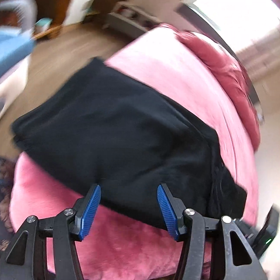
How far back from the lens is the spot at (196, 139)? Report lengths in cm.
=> about 27 cm
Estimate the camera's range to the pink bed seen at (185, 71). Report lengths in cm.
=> about 45 cm
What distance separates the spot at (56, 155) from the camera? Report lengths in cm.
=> about 12 cm
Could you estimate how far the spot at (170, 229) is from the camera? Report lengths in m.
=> about 0.07 m
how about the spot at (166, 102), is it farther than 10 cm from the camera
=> yes
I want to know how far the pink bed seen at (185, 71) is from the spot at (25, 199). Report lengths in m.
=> about 0.58 m
